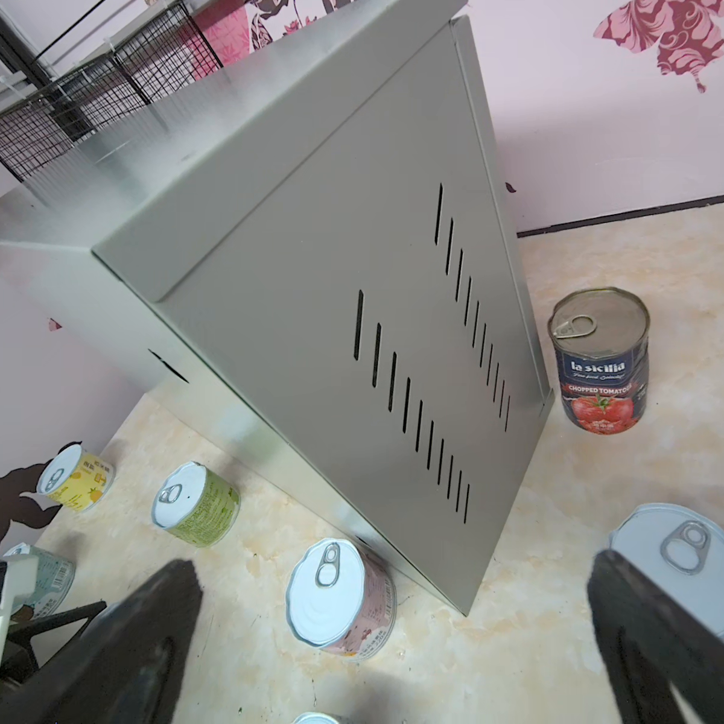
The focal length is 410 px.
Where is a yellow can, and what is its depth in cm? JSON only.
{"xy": [76, 478], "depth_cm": 59.4}
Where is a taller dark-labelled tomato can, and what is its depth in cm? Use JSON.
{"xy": [599, 323], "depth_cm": 32.7}
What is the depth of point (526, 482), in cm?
37.8
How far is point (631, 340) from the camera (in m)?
0.307
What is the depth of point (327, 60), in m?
0.147
